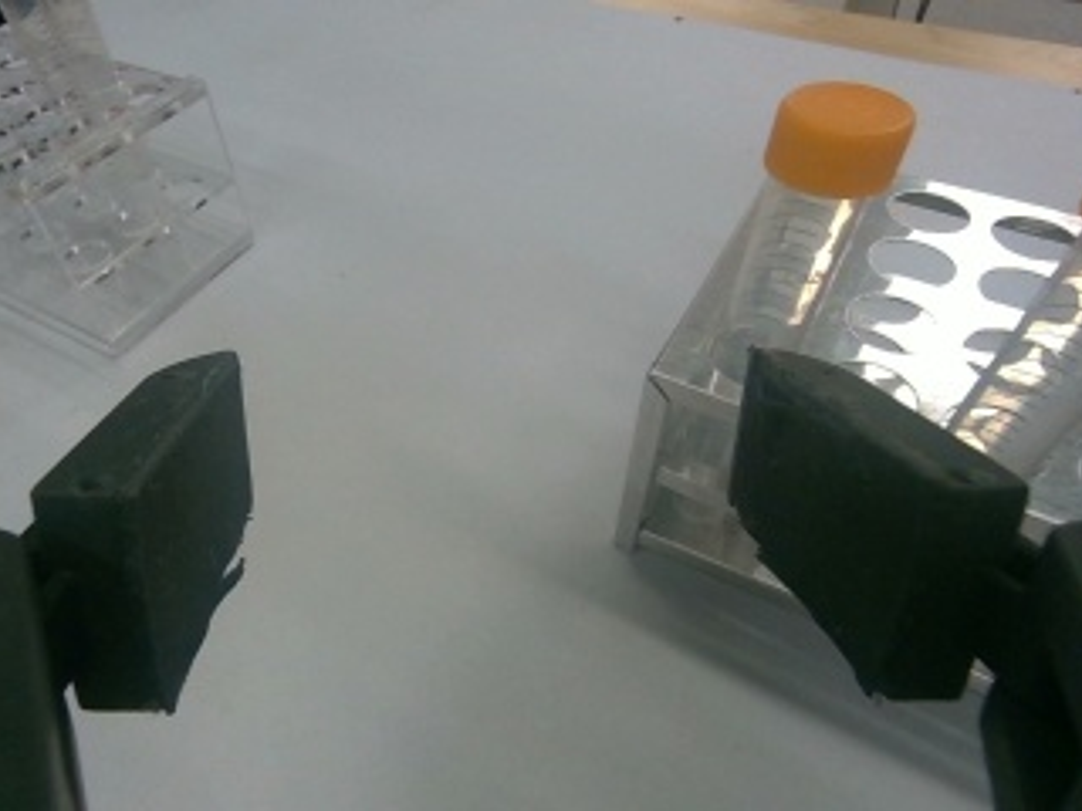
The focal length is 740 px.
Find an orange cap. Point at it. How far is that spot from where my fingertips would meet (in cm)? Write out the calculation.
Where the fingertips would meet: at (496, 448), depth ≈ 11.2 cm
Orange cap: at (840, 136), depth ≈ 11.4 cm
Ahead = object depth − fingertip depth = 11.4 − 11.2 = 0.2 cm
Right of the fingertips ≈ 5.4 cm
Down from the fingertips ≈ -4.9 cm
Total distance = √(ahead² + right² + down²) = √(0.2² + 5.4² + (-4.9)²) = 7.3 cm
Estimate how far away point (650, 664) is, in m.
0.190
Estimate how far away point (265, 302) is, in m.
0.293
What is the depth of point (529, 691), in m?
0.188
